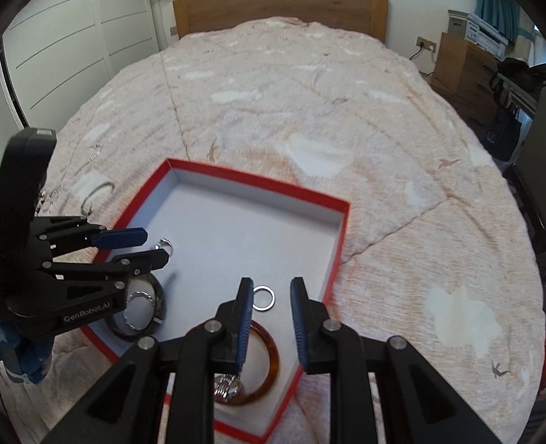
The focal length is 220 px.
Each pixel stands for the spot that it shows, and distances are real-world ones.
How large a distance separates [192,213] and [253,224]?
0.069 m

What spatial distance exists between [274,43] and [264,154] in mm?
866

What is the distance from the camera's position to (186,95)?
1.449 ft

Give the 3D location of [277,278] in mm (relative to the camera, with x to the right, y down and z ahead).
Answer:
(4, 48, 187)

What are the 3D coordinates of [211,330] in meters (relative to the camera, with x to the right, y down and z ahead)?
(-0.022, 0.039, 0.071)

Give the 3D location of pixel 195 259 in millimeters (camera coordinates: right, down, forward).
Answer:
(-73, 35, 198)

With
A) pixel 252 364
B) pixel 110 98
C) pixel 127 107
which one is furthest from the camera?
pixel 110 98

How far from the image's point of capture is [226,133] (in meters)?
0.315

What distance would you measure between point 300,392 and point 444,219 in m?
0.238

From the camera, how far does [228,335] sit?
0.073 m

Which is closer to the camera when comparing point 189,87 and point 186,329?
point 186,329

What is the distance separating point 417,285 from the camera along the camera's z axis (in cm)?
16.5

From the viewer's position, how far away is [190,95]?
1.457 feet

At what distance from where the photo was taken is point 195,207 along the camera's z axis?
230 millimetres

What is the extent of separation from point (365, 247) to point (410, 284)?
0.058 m

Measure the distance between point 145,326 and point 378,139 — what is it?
0.384 metres

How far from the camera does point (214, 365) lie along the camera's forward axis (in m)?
0.061

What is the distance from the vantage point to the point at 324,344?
66mm

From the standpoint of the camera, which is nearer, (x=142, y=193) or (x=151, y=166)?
(x=142, y=193)

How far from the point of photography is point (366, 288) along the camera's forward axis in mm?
174

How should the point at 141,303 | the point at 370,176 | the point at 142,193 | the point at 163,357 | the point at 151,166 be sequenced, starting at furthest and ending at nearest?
1. the point at 151,166
2. the point at 370,176
3. the point at 142,193
4. the point at 141,303
5. the point at 163,357

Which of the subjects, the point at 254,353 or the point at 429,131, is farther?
the point at 429,131

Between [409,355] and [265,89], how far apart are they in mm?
513
